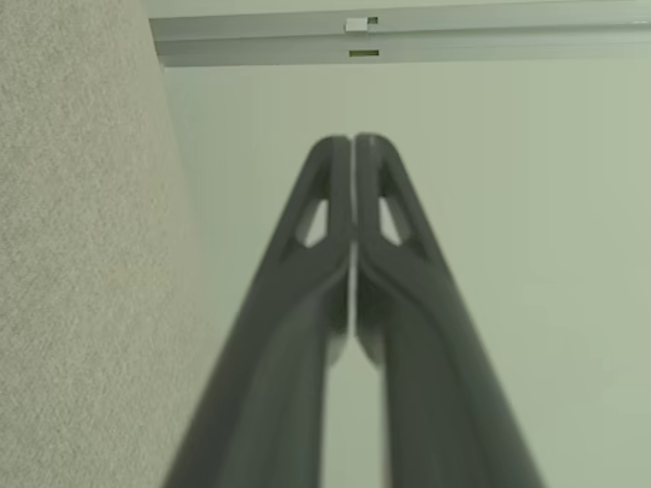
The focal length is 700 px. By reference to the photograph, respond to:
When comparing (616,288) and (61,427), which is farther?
(616,288)

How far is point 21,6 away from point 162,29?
0.535m

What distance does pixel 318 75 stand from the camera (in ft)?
2.635

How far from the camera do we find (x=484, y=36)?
0.748 metres

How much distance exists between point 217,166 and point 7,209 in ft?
2.143

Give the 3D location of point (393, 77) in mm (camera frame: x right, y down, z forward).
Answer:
(81, -196, 798)

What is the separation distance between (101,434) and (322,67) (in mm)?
544

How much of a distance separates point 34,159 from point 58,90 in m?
0.038

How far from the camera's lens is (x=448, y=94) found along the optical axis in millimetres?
810

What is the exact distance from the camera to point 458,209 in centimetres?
92.8

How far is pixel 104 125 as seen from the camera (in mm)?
341

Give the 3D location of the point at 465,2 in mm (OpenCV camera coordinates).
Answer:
(154, -262, 722)

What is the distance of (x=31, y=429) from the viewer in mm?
287

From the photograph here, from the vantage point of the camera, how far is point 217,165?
90.5cm

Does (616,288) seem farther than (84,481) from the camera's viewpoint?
Yes

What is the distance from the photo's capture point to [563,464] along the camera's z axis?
1291mm

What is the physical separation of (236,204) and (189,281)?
0.458 metres

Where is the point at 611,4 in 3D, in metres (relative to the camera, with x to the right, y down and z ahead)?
(0.304, -0.251, 0.698)

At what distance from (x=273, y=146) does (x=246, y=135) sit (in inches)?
1.47

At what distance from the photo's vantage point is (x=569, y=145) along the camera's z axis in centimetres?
84.2
